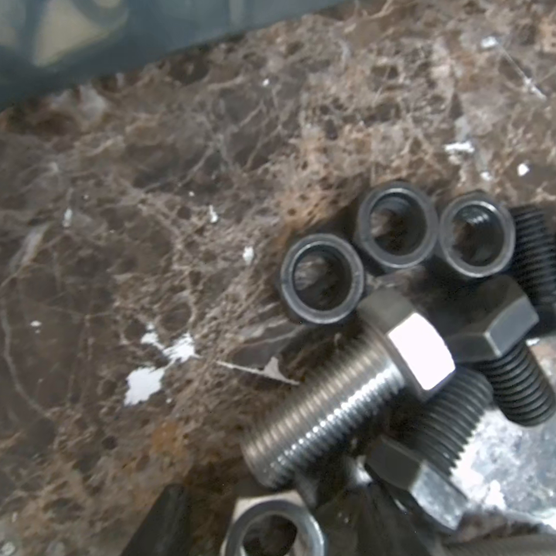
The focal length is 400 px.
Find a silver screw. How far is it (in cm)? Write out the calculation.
Pixel: (396, 356)
Edge pixels: (261, 482), (425, 318)
Apparent span = √((425 - 261)² + (482 - 318)²) = 232 px
Real span ≈ 4.9 cm
Depth = focal length · real span / apparent span = 400 · 4.9 / 232 = 8.4 cm
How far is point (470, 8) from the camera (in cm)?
11.7
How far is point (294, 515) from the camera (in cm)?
8.9
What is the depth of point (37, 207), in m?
0.101
